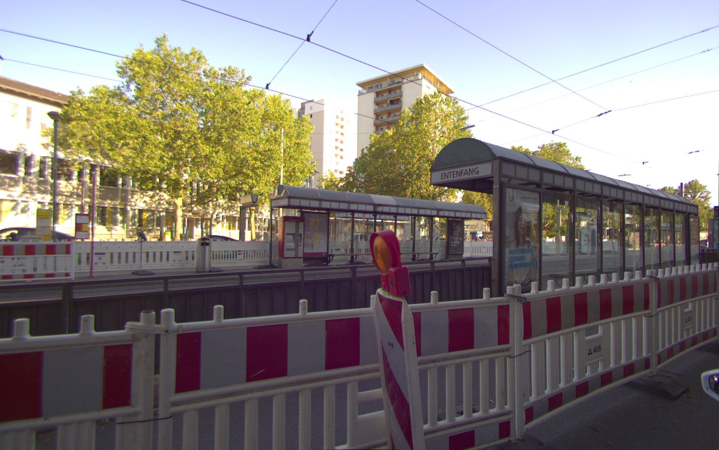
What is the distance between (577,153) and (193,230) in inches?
2560

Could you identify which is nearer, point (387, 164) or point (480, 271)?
point (480, 271)

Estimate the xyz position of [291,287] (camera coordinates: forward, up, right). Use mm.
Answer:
(9885, -1529, -1902)

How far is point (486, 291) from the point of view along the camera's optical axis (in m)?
6.25

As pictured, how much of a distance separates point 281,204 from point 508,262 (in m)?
10.2

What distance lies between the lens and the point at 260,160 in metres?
35.1

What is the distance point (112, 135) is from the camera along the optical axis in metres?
25.7

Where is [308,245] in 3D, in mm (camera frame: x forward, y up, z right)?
(15512, -733, -2255)

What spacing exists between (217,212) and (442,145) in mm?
44414

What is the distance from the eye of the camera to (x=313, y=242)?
15656 mm

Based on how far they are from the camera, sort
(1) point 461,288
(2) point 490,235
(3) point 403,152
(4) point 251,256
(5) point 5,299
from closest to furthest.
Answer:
1. (1) point 461,288
2. (2) point 490,235
3. (5) point 5,299
4. (4) point 251,256
5. (3) point 403,152

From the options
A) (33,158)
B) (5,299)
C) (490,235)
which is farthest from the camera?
(33,158)

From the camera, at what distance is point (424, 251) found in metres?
20.3

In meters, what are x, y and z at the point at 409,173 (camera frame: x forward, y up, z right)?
(48.62, 6.87, 6.25)

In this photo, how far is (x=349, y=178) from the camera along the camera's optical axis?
174 ft

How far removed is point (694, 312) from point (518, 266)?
8.30 feet

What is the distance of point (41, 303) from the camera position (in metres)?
7.38

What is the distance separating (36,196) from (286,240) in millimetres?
29443

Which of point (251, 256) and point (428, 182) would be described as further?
point (251, 256)

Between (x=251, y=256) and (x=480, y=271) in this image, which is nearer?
(x=480, y=271)

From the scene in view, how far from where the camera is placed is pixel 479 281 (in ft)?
20.2

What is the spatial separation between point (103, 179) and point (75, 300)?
37.1 metres

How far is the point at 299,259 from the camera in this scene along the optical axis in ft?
48.3
